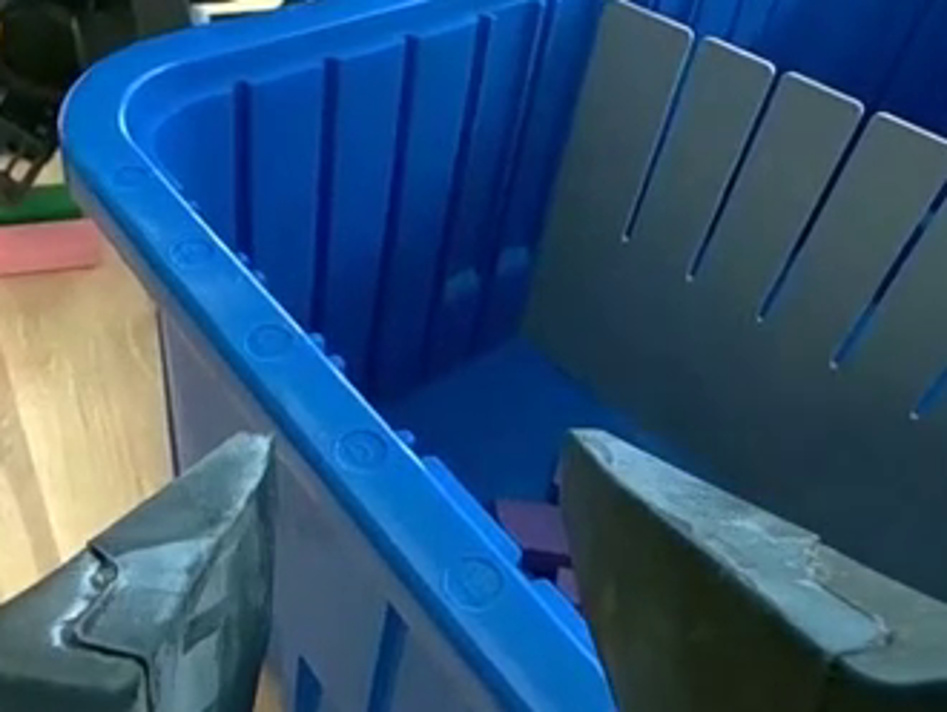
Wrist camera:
For alignment with the blue bin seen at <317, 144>, is a rightward move of the end effector required? Write 1 for yes and 0 for no. -> 0
Still short of the pink block seen at <50, 245> after the jaws advance 0.85 m straight ahead? Write 1 for yes and 0 for no. -> 0
how far left-right is the pink block seen at <50, 245> relative to the hand -> With respect to the gripper tips, the lateral displacement of the pink block seen at <50, 245> is 0.169 m left.
Could you work out how far sideways the hand must move to line up with the grey divider seen at <759, 331>? -> I need to move sideways to line up with the grey divider seen at <759, 331>, and the move is 0.158 m right.
What's the depth of the grey divider seen at <759, 331> in this frame? -> The distance from the camera to the grey divider seen at <759, 331> is 0.373 m.
